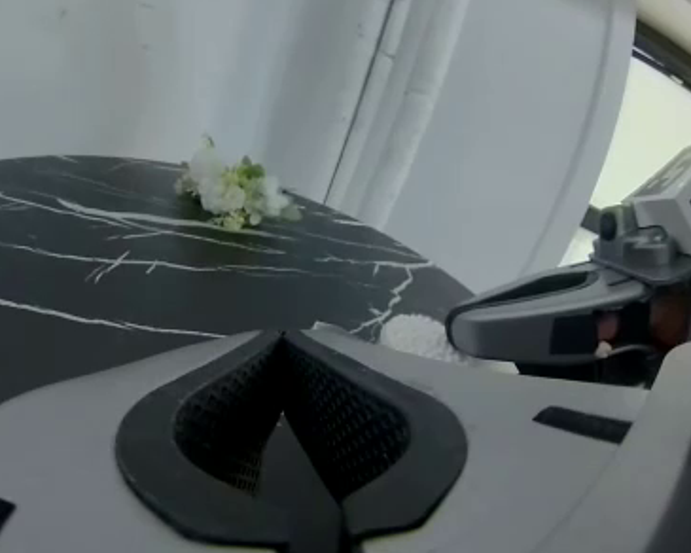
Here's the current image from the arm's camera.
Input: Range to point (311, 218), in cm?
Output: 47.1 cm.
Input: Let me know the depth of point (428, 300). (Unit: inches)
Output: 15.4 in.
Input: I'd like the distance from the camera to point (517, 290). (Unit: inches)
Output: 7.0 in.
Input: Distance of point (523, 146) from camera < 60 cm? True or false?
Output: False.
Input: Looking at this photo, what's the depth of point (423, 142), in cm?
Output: 83.7 cm.
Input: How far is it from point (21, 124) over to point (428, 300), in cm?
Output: 62.6 cm.
